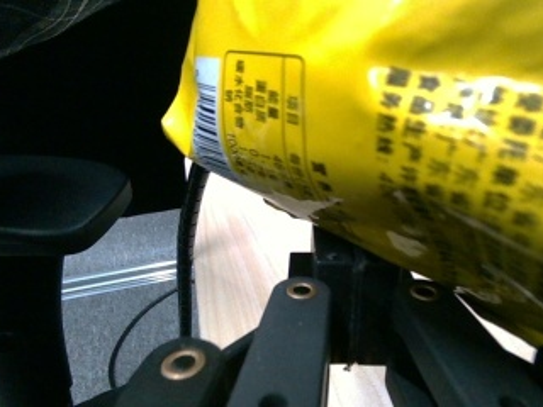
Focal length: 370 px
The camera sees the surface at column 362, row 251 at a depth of 8.1 cm.
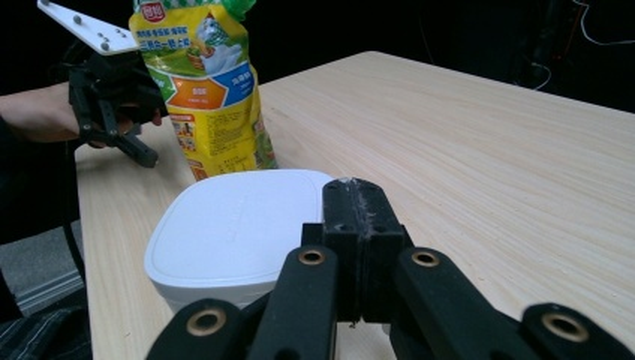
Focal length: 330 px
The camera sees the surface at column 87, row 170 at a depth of 43.8 cm.
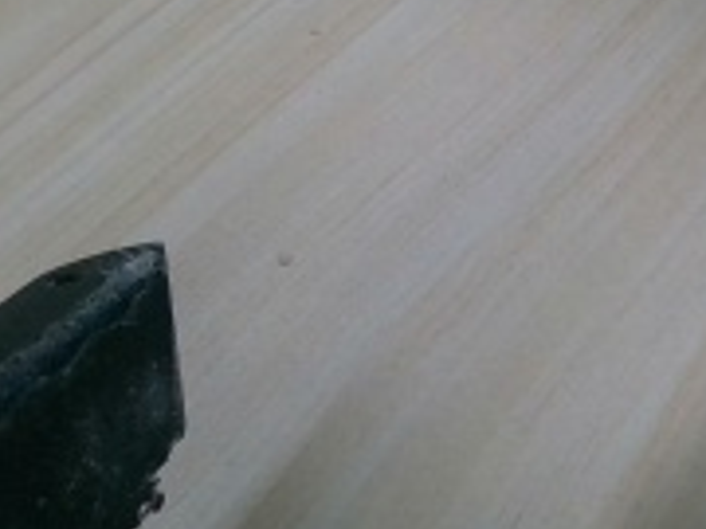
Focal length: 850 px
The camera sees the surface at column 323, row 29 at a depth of 16.3 cm.
